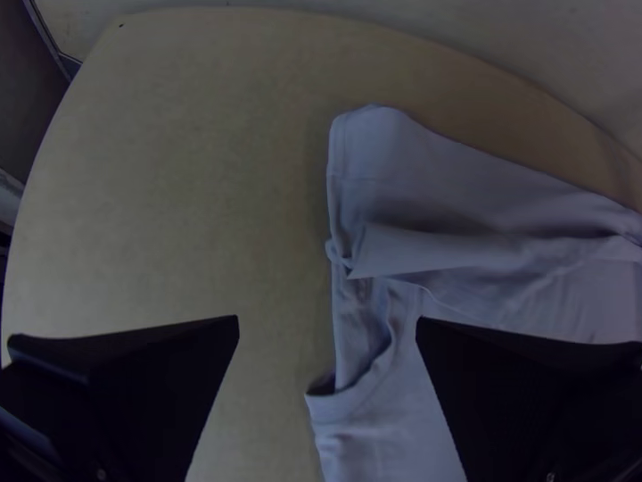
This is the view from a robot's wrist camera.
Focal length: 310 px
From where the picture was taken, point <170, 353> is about 2.4 in away.
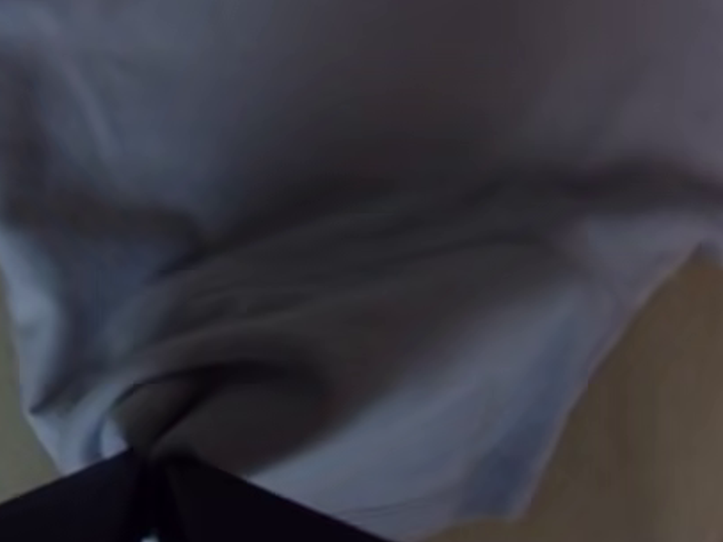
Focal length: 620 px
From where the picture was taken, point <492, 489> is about 8.5 in away.
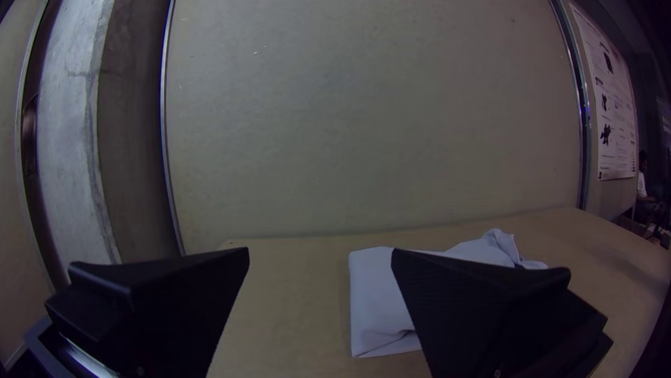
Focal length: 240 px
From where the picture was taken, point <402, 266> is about 3.7 in away.
